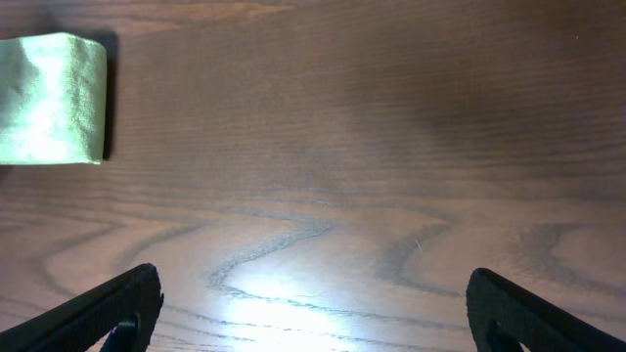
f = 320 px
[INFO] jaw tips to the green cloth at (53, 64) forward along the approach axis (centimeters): 20.7
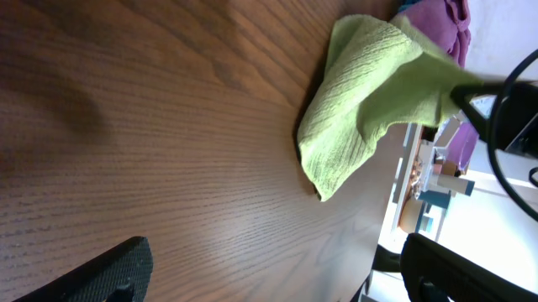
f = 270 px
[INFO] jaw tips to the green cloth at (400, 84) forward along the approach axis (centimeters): 28.4
